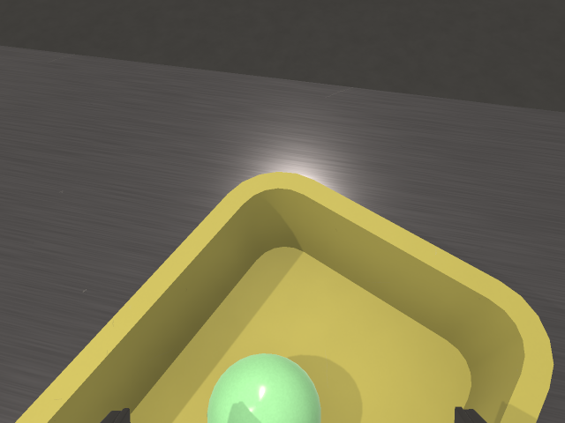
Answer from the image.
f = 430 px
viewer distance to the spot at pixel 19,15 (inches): 70.9
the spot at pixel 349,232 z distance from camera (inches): 6.4
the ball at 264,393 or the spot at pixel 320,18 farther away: spot at pixel 320,18
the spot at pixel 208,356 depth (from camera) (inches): 7.2
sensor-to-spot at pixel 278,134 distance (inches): 9.8
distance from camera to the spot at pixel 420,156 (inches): 9.3
